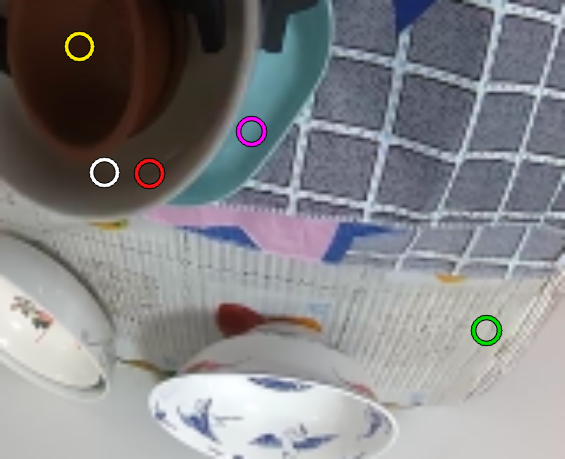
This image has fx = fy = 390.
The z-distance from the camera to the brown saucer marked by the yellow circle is 4.4 inches.
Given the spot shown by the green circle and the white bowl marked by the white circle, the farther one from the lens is the spot shown by the green circle.
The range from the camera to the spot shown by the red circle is 4.5 inches.
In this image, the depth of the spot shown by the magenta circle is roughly 6.9 inches.
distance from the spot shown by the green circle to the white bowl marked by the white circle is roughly 12.0 inches
